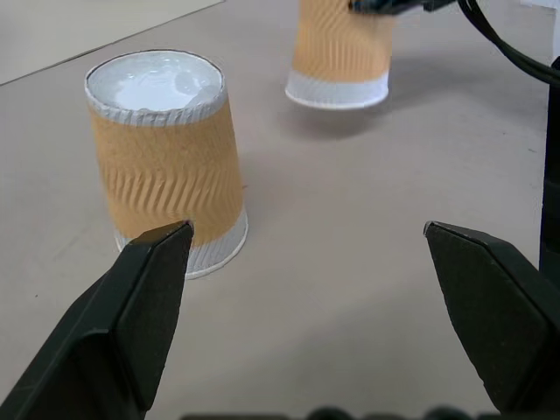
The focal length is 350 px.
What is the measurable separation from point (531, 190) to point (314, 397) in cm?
20.8

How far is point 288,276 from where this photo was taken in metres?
0.174

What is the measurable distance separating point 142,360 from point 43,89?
292mm

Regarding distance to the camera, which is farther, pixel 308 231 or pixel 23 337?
pixel 308 231

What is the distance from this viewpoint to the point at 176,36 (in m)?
0.365

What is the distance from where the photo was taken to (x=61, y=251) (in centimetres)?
17.4

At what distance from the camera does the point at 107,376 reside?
0.060m

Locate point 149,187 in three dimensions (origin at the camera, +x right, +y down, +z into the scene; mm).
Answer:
(-54, -10, 143)

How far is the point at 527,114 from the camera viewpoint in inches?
12.04

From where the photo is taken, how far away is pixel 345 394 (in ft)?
0.440

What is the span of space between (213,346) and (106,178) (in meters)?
0.085

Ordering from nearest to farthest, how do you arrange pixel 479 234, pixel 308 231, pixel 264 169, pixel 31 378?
1. pixel 31 378
2. pixel 479 234
3. pixel 308 231
4. pixel 264 169

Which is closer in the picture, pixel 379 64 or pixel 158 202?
pixel 158 202

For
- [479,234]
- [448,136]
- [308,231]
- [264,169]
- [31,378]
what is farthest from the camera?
[448,136]

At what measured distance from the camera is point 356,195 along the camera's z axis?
8.61 inches

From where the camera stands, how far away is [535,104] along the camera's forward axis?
31.8 centimetres

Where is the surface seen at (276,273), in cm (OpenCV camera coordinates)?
(-0.2, 3.1, 17.5)

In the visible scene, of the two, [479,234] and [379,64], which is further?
[379,64]

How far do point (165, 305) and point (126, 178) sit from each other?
0.267ft

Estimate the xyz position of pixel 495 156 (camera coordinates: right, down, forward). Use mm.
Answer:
(164, -42, 258)

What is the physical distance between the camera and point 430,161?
0.816ft

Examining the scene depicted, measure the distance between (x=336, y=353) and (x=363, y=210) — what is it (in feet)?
0.305

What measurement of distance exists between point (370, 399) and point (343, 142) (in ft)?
0.580
